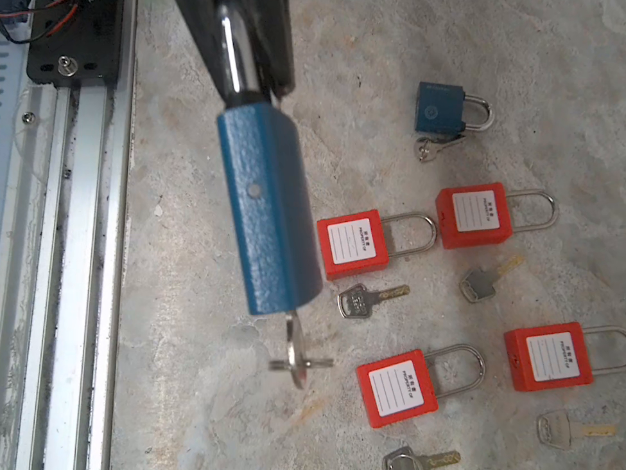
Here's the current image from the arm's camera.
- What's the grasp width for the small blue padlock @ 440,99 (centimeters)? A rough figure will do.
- 4 centimeters.
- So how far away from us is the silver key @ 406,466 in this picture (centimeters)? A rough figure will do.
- 29 centimeters.
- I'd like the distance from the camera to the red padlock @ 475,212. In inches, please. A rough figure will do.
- 12 inches.
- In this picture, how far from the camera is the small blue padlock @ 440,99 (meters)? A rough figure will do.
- 0.34 meters.
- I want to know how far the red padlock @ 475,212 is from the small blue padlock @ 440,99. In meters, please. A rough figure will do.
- 0.09 meters.
